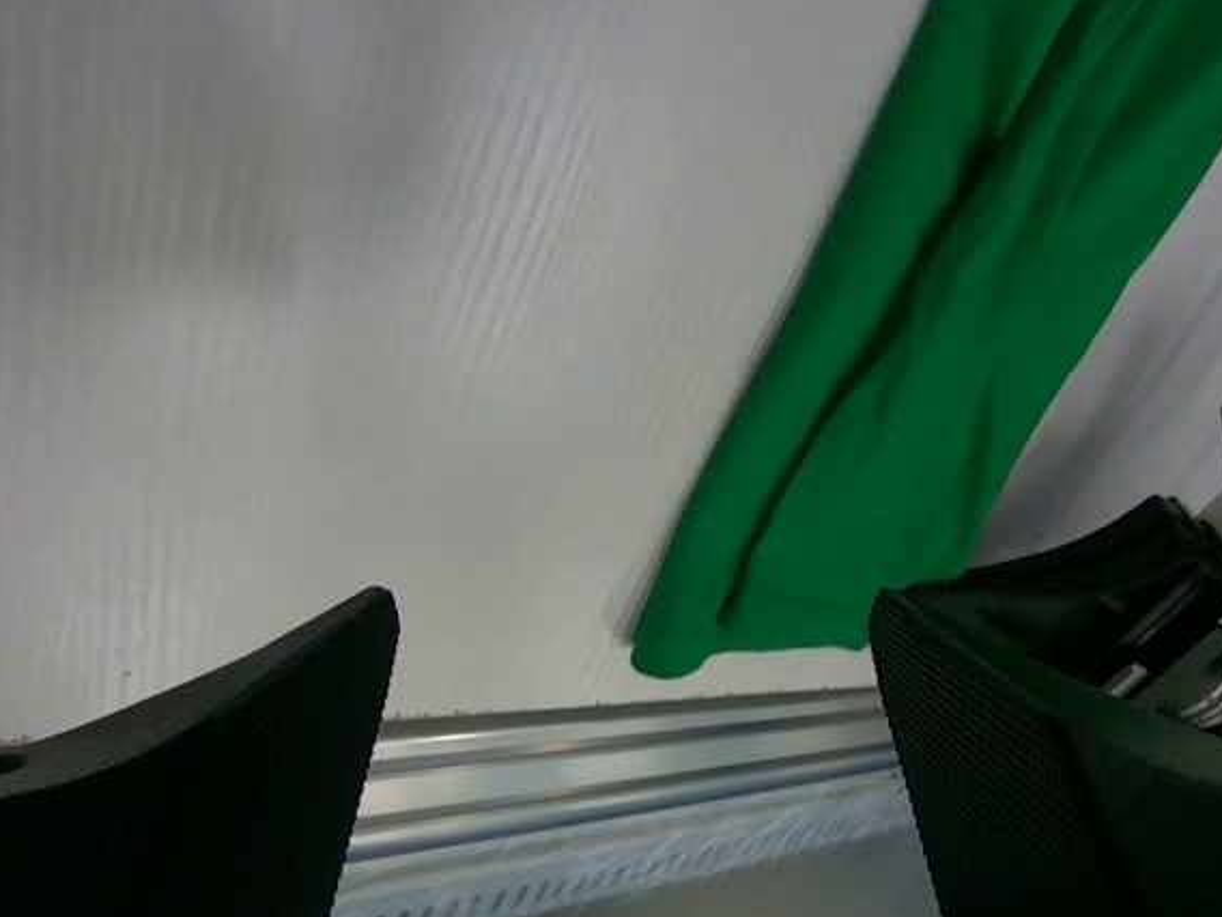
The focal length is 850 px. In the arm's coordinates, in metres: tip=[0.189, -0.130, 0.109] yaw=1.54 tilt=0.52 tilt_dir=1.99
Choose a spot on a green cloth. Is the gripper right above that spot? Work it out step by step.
Green cloth: pixel (1057, 115)
Where the gripper would land: (453, 357)
Offset right in the picture ≈ 0.183 m
Offset up in the picture ≈ 0.045 m
Picture right, in the arm's axes = (cos(yaw), sin(yaw)) = (cos(1.54), sin(1.54)) = (0.031, 1.000)
Picture up, in the arm's axes = (-sin(yaw), cos(yaw)) = (-1.000, 0.031)
Move = offset right · picture right + offset up · picture up = 0.183 · (0.031, 1.000) + 0.045 · (-1.000, 0.031) = (-0.039, 0.184) m
Target = tip + move = (0.189, -0.130) + (-0.039, 0.184) = (0.150, 0.054) m
Length of the move = √((-0.039)² + 0.184²) = 0.188 m
Lined up (within 0.02 m)? 0.188 ≥ 0.02, so no
